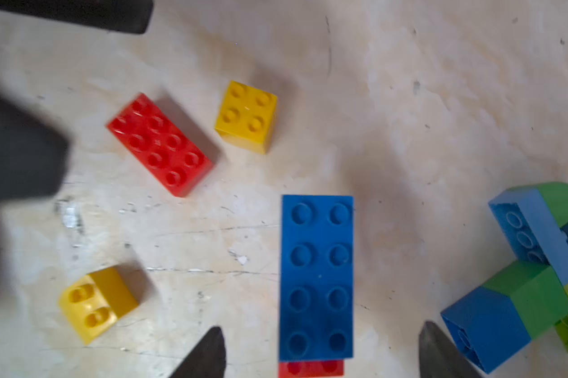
Prompt: The long blue lego brick near x=316, y=275 and the square yellow brick near x=247, y=114: which one is closer to the gripper's fingertips?
Response: The long blue lego brick

Prompt: If the robot picked up the oblong red brick near x=159, y=144, which horizontal direction would it need to carry it to reach the long blue lego brick near x=316, y=275?
Response: Right

Prompt: With respect to the picture, does the oblong red brick near x=159, y=144 head down or up to reach the long blue lego brick near x=316, y=275?
Response: Down

Prompt: which direction in depth does the long blue lego brick near x=316, y=275 travel to get to the oblong red brick near x=159, y=144: farther from the camera or closer to it?
Response: Farther

